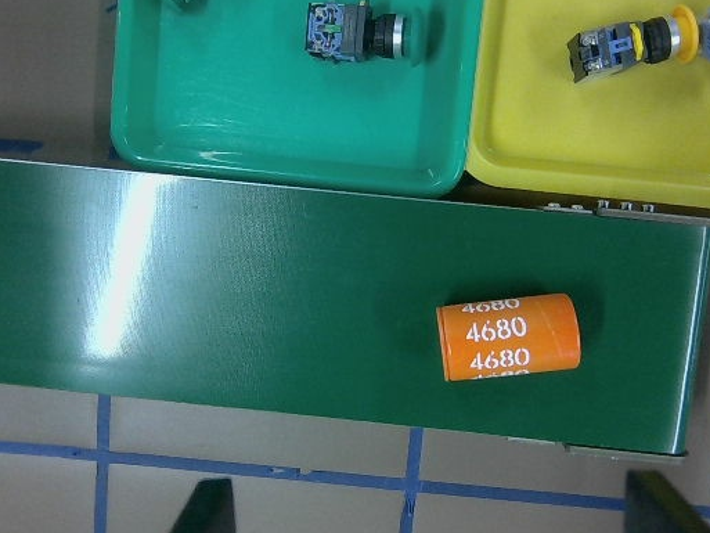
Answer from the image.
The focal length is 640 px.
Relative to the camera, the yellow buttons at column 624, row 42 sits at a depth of 0.421 meters.
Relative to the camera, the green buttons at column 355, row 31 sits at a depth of 0.431 meters.
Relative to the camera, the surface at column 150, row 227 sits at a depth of 0.424 meters.
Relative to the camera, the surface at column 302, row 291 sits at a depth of 0.422 meters.
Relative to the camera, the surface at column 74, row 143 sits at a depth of 0.497 meters.
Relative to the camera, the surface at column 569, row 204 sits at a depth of 0.470 meters.
